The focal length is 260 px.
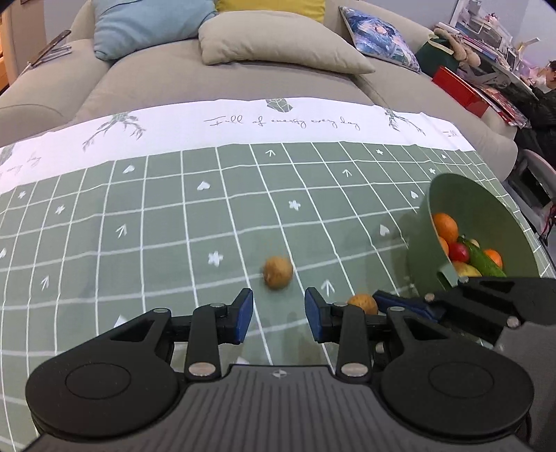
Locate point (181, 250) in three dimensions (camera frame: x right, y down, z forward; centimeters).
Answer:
(-9.2, 1.8, 23.2)

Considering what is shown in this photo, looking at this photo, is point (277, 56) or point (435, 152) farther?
point (277, 56)

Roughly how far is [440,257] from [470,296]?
5.9 centimetres

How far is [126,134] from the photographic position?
1.077 ft

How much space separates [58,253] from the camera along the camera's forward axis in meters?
0.200

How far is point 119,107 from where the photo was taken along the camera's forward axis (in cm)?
38.0

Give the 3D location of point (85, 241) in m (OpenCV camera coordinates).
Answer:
(-0.203, 0.010, 0.215)

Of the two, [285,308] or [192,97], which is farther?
[192,97]

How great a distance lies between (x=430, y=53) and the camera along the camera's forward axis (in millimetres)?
865

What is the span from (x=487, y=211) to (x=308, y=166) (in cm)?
25.9

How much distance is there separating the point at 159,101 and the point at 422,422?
522 millimetres

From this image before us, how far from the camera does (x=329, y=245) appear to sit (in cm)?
26.3

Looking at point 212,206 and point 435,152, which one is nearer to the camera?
point 212,206

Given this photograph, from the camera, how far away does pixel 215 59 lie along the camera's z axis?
0.489 m

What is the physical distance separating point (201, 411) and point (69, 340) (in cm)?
20.9

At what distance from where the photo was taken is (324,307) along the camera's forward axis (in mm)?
111

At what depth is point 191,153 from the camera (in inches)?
12.51
